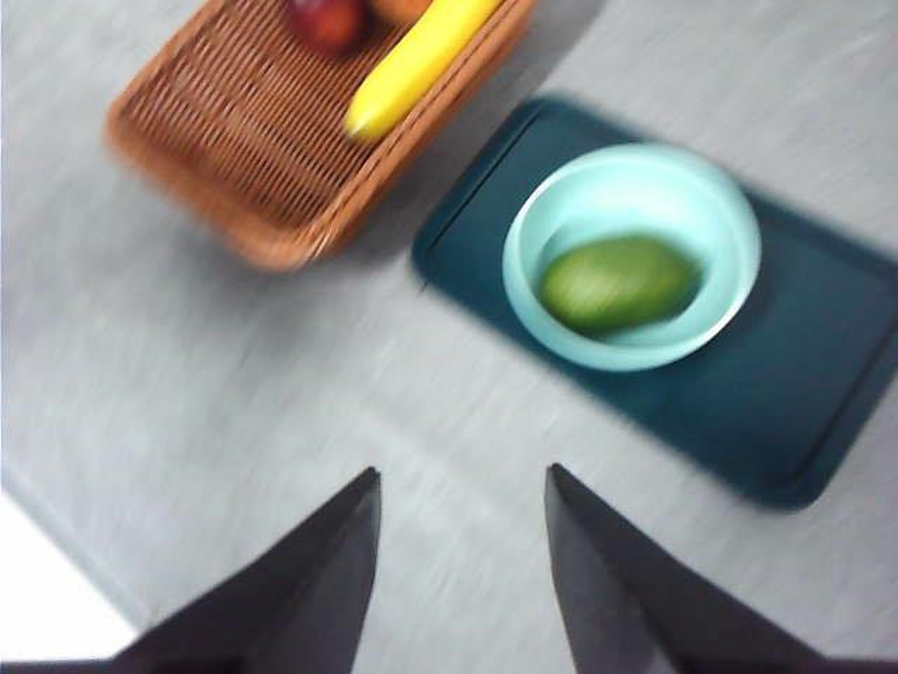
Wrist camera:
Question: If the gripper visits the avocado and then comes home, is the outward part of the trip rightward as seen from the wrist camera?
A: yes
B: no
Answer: A

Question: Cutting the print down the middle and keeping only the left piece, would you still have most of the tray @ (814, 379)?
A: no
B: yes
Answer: A

